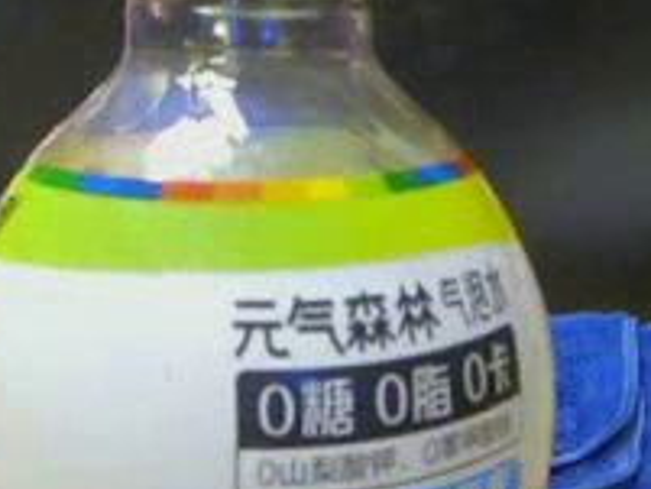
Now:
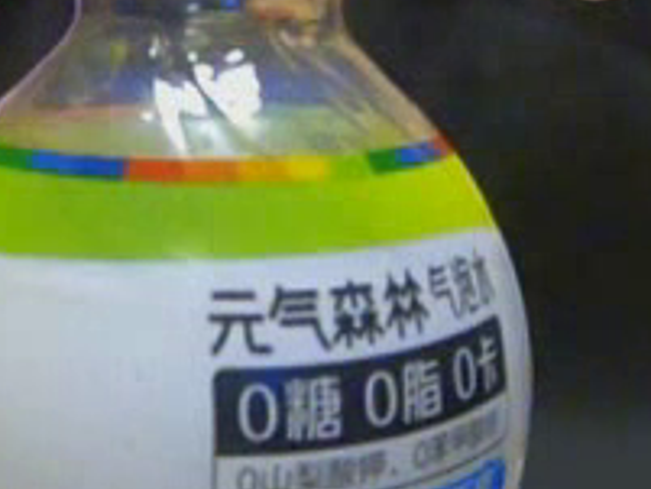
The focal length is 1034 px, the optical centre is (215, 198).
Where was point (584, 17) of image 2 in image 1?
out of view
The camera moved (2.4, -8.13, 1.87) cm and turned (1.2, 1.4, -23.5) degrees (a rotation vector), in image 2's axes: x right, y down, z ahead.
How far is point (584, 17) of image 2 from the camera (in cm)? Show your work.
Same point in image 1: out of view, so can't triangulate
Depth by eye ~ 50.4 cm
